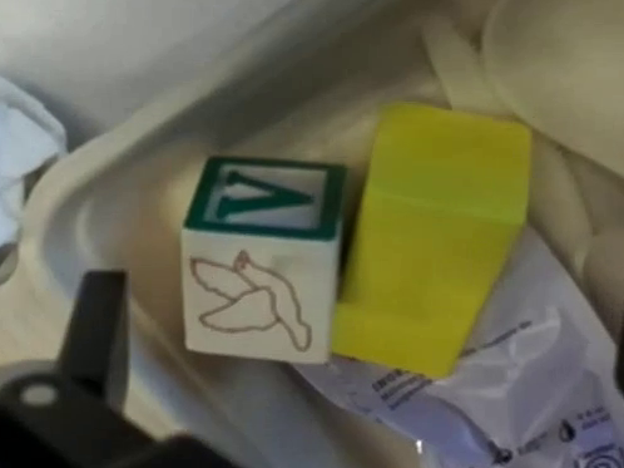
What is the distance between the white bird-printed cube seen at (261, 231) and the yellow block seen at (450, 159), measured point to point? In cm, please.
3.8 centimeters
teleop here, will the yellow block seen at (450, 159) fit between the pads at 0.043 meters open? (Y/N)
Y
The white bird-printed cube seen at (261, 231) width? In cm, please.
Probably around 2.9 centimeters.
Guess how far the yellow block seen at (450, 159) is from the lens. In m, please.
0.168 meters, roughly.
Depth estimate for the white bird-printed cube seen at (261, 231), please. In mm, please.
164 millimeters.
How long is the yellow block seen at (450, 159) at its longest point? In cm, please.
Maybe 5.1 centimeters.
